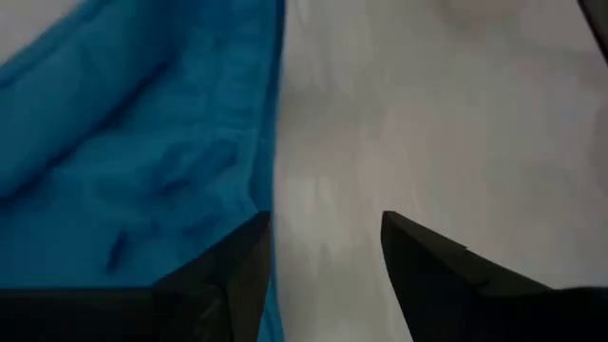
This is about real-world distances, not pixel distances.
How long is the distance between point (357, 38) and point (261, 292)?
0.190 m

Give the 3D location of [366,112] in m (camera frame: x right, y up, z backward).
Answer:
(0.040, 0.041, -0.204)

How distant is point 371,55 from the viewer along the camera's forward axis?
215 millimetres

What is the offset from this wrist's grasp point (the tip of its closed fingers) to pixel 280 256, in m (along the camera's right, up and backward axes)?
(-0.025, -0.029, -0.068)

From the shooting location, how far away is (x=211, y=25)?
210 mm

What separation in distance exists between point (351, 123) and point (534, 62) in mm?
148

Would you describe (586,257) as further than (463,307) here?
Yes

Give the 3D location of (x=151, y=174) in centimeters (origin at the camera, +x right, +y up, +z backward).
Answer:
(-9.0, 0.0, -17.8)

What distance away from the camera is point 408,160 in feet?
0.648

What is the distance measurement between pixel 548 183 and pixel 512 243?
0.050 metres

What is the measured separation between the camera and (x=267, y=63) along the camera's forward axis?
207 millimetres

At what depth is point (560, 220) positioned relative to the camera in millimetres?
194

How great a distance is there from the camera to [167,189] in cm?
18.0

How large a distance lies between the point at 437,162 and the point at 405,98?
0.049 meters

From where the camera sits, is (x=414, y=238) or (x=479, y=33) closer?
(x=414, y=238)

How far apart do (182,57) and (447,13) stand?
0.639 feet

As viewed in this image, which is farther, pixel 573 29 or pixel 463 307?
pixel 573 29

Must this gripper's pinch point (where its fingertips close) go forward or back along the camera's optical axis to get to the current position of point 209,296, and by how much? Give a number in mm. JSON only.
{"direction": "back", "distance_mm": 57}

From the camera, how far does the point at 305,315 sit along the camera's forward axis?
17.1cm

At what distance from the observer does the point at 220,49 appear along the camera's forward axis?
0.207 metres

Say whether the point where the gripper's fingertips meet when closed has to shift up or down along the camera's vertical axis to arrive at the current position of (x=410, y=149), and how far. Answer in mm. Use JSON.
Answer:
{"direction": "up", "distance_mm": 35}

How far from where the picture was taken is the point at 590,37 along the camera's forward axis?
23.1cm

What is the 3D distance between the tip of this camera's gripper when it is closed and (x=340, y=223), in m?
0.077

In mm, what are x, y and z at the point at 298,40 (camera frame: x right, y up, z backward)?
(-5, 93, -214)
